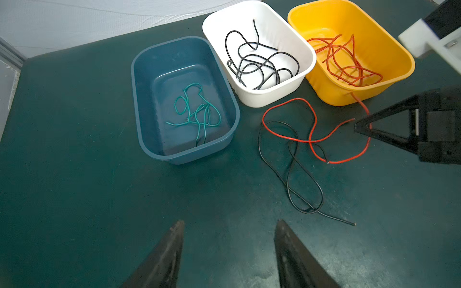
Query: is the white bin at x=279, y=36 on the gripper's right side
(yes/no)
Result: yes
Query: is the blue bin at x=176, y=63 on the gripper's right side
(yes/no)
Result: no
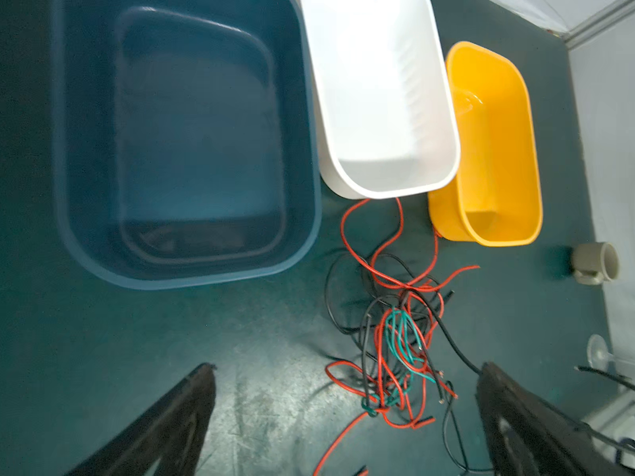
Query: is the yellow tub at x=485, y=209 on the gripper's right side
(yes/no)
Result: yes
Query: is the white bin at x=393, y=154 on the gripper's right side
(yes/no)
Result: yes
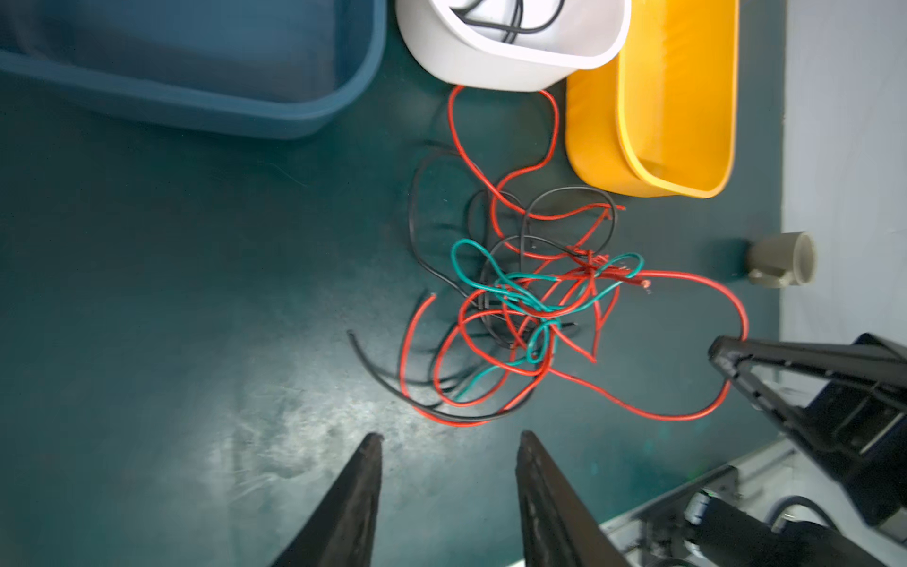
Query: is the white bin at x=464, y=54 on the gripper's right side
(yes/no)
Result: yes
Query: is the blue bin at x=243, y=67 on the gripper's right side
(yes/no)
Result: no
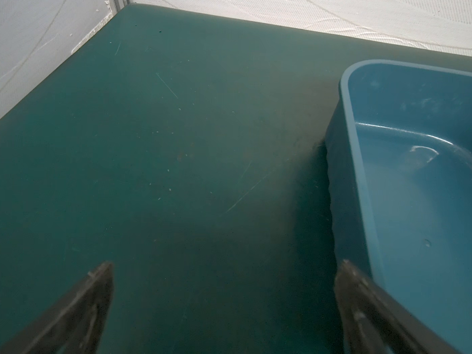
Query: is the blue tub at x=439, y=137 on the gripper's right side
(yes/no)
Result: yes
